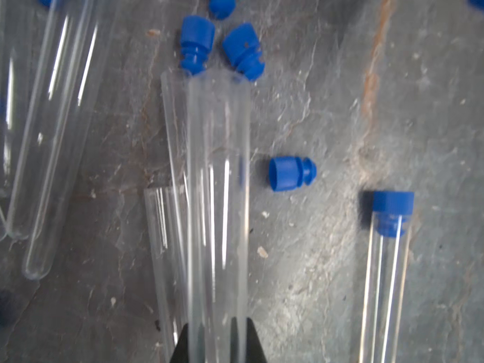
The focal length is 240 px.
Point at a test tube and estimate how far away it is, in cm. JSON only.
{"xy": [393, 203], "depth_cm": 10.7}
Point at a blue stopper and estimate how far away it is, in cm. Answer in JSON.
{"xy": [198, 30], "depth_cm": 10.8}
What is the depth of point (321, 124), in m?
0.12
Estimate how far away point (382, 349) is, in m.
0.12
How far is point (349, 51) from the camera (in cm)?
11.4
